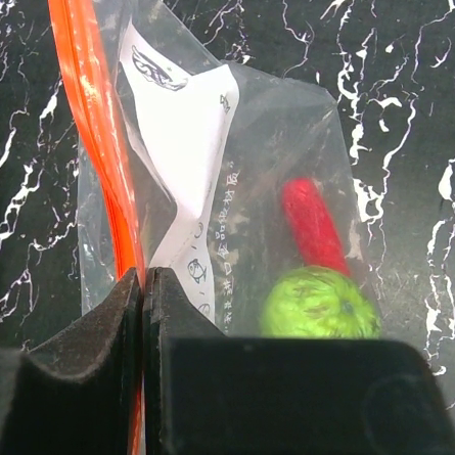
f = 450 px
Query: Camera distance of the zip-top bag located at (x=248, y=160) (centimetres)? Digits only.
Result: 36.9
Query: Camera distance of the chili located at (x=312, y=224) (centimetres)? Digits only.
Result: 34.6
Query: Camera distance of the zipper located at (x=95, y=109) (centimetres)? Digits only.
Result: 12.8
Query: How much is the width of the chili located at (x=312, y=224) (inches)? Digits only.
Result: 1.3
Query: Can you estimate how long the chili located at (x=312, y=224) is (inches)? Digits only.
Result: 3.0
